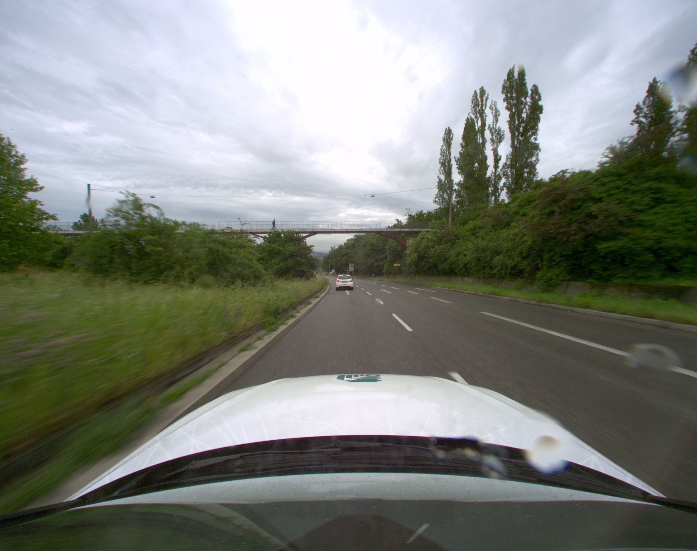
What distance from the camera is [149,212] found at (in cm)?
1149

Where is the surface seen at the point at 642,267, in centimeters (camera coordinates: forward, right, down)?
(998, 1132, -32)

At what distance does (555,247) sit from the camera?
1323 cm

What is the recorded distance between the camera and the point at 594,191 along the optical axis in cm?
1127

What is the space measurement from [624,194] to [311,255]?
19.4m

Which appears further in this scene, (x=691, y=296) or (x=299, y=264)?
(x=299, y=264)

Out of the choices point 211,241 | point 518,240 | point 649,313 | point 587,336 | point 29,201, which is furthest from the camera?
point 29,201

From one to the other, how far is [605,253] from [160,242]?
18.2 metres

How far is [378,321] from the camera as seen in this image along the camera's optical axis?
330 inches

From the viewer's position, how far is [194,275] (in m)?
9.95

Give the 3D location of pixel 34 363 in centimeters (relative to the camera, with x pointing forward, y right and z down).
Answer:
(272, -309, 86)

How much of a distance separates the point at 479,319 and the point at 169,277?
35.5 feet

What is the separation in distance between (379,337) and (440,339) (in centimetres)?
142

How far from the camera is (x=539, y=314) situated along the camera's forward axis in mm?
8994

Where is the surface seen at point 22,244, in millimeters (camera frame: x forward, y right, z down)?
(23465, -27751, -2583)

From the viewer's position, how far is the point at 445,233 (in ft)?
92.3

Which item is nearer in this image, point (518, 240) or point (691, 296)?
point (691, 296)

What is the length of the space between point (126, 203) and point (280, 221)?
30.2 metres

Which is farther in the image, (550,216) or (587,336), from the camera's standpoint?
(550,216)

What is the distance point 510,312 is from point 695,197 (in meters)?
7.71

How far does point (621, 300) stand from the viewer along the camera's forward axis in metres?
9.01

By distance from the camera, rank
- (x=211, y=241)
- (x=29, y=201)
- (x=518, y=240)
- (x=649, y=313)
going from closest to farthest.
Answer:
(x=649, y=313) < (x=211, y=241) < (x=518, y=240) < (x=29, y=201)

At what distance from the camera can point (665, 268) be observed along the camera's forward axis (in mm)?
9537
